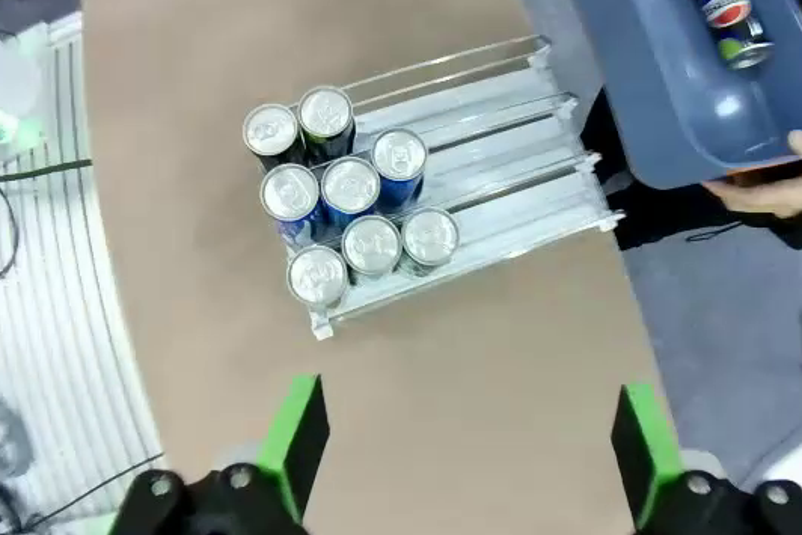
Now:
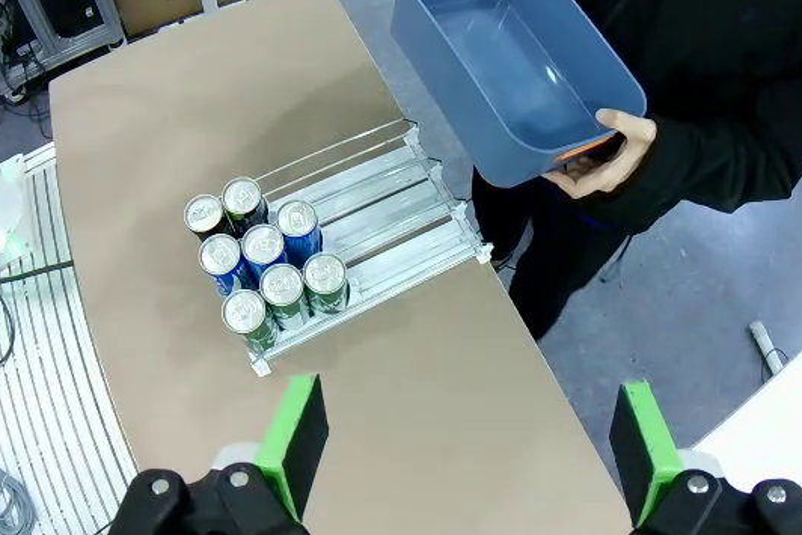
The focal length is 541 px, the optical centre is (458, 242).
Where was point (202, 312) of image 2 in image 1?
[258, 252]
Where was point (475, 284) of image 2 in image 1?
[594, 256]
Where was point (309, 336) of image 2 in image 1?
[389, 298]
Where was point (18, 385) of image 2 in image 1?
[20, 301]
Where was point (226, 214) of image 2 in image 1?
[302, 135]
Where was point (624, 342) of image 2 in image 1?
[684, 303]
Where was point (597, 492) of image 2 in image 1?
hidden
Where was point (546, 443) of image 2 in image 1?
hidden
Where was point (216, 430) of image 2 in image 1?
[257, 400]
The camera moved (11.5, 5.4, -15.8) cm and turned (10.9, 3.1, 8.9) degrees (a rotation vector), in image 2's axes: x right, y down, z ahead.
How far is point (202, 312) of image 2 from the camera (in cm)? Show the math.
Same point in image 1: (258, 252)
Lens distortion: too large to triangulate
Depth ≈ 71.0 cm
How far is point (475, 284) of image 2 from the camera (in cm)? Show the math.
Same point in image 1: (594, 256)
Lens distortion: small
Corrected for the turn = (594, 256) rotated by (-10.9, -3.1, -8.9) degrees = (574, 340)
Parallax in x = 574 − 475 = 99 px
Pixels from centre = 574 − 458 = 116 px
Depth = (focal length × move right − pixels from centre × move ahead) / parallax = (541 × 11.5 − 116 × (-15.8)) / 99 = (6221.5 − (-1832.8)) / 99 = 8054.3 / 99 = 81.4 cm
